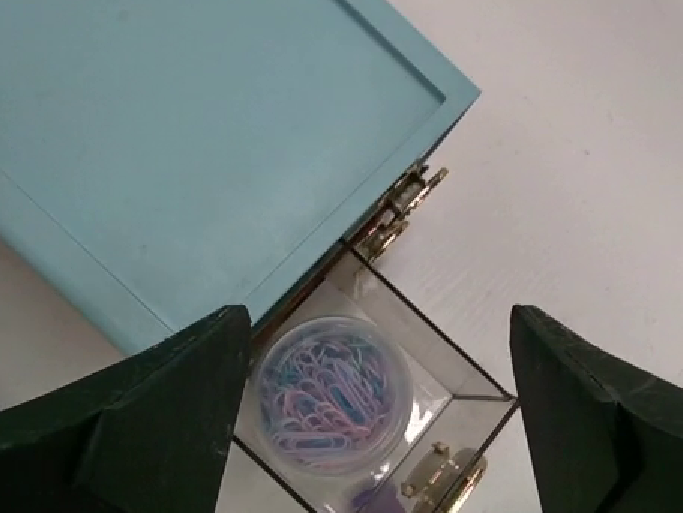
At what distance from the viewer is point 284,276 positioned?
204 mm

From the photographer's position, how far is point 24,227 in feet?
0.636

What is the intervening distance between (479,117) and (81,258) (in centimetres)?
28.6

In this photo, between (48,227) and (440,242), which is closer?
(48,227)

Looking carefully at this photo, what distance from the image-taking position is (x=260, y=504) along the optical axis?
12.77 inches

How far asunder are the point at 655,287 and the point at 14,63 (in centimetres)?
38.7

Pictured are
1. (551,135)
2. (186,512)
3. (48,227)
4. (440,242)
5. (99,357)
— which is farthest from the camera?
(551,135)

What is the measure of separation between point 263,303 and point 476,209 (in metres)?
0.220

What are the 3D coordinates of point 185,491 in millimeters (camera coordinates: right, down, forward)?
(-28, 42, 109)

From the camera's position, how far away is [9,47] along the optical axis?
0.207m

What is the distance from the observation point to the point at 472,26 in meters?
0.412

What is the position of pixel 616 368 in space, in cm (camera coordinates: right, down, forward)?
(4.6, 1.9, 9.4)

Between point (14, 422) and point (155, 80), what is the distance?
0.157m

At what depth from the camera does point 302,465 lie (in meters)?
0.216

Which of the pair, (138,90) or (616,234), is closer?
(138,90)

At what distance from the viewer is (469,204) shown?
38.2 cm

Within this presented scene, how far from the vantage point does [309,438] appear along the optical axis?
0.217 metres

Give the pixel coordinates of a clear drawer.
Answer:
(418, 387)
